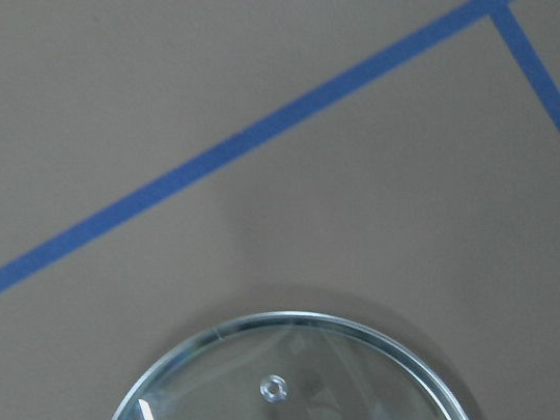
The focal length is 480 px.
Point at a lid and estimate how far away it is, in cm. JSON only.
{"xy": [286, 403], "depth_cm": 22.0}
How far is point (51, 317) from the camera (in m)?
0.22
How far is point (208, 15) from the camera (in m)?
0.23
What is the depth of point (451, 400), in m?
0.22
